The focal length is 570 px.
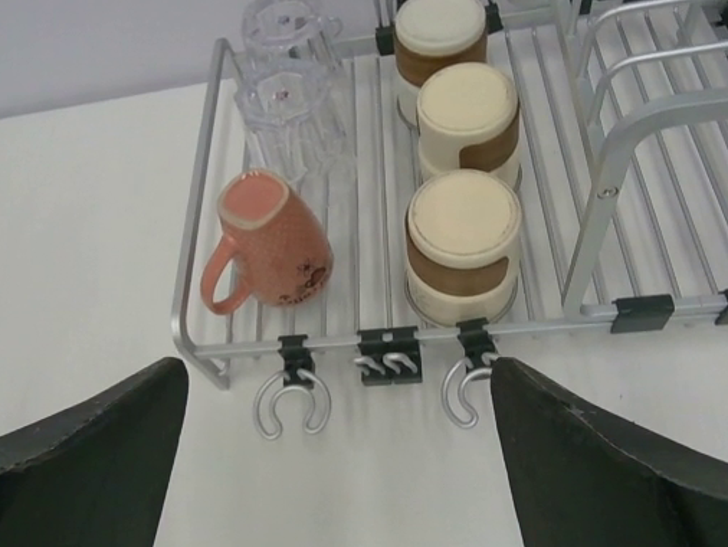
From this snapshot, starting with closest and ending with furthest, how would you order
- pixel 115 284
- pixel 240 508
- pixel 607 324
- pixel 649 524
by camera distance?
1. pixel 649 524
2. pixel 607 324
3. pixel 240 508
4. pixel 115 284

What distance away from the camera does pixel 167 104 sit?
61.1cm

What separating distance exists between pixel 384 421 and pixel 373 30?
0.393 metres

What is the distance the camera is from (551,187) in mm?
475

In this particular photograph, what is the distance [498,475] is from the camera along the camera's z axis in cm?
36.9

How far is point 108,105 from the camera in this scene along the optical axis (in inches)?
24.74

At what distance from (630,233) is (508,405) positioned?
14.16 inches

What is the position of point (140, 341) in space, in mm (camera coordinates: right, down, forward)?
(-188, 57, 467)

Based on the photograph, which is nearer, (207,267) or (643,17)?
(207,267)

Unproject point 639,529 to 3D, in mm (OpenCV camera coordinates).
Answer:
(35, 33, 71)

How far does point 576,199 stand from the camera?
46.4 centimetres

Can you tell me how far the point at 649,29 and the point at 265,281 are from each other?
16.18 inches

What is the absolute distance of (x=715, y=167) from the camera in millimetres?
457

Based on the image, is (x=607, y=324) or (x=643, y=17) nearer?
(x=607, y=324)

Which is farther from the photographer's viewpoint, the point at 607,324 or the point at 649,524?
the point at 607,324

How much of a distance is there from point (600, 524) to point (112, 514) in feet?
0.279

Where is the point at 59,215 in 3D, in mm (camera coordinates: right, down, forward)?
(-304, -58, 556)

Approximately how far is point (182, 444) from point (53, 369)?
0.144 metres

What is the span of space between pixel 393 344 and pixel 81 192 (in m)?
0.392

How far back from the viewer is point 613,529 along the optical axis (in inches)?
3.10

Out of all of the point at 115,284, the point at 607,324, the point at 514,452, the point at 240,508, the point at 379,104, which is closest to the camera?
the point at 514,452

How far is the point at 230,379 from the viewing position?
43.5cm

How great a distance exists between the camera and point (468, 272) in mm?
321
